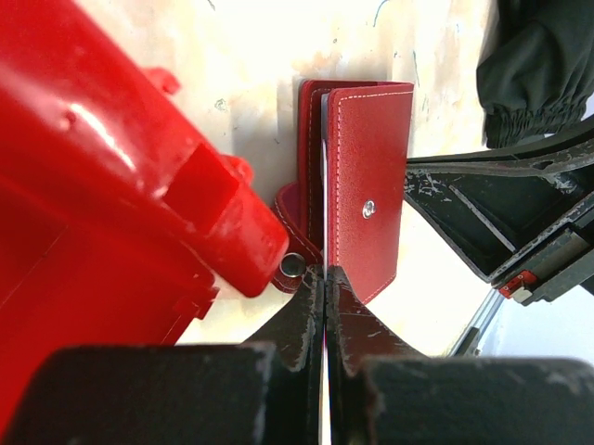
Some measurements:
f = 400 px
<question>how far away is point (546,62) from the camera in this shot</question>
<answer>31.2 cm.</answer>
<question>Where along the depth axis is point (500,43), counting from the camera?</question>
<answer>34.2 cm.</answer>
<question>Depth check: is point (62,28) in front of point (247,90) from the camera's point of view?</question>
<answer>Yes.</answer>
